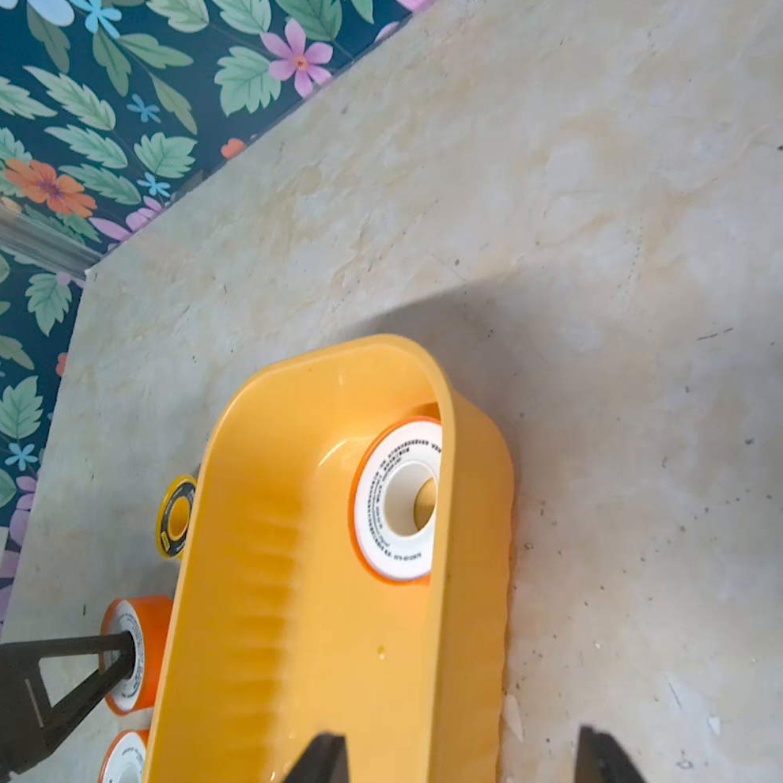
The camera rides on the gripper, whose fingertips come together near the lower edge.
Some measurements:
**Find the distance between the yellow tub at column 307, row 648 and the camera.**
Maybe 28.2 cm.

**Give the distance from the end effector fingertips to the orange-rimmed sealing tape spool at column 138, row 615.**
roughly 30.6 cm

**How far must I translate sideways so my jaws align with the yellow tub?**
About 7.3 cm to the left, I think.

